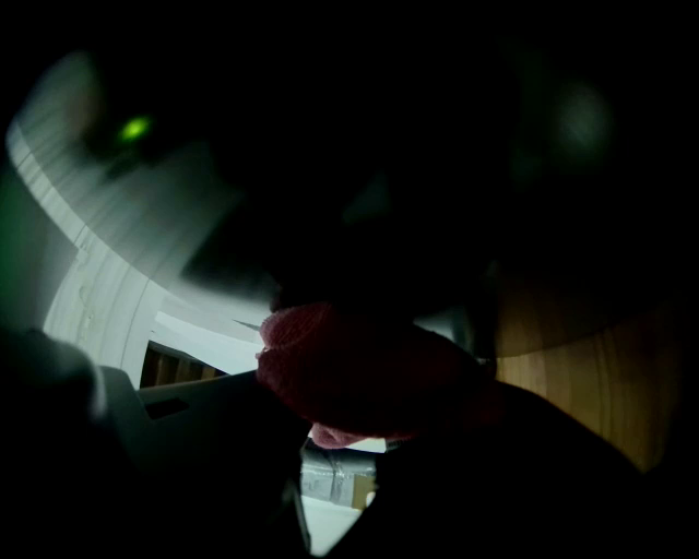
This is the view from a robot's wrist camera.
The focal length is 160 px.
Find the distance between the surface at 238,354 and the camera.

881 mm

